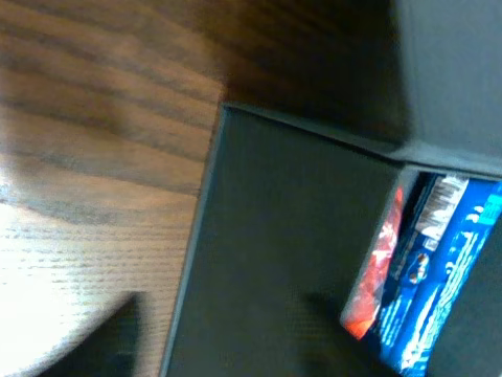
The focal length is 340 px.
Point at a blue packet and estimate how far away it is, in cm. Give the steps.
Pixel: (485, 197)
Endpoints: (429, 265), (464, 282)
Span in the image = sqrt((464 - 429)^2 + (282 - 265)^2) = 39 px
Physical span: about 1.9 cm
Depth = focal length * physical span / span in the image = 340 * 1.9 / 39 = 16.6 cm
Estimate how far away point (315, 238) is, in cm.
8.9
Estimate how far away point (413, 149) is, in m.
0.076
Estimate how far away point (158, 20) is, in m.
0.116
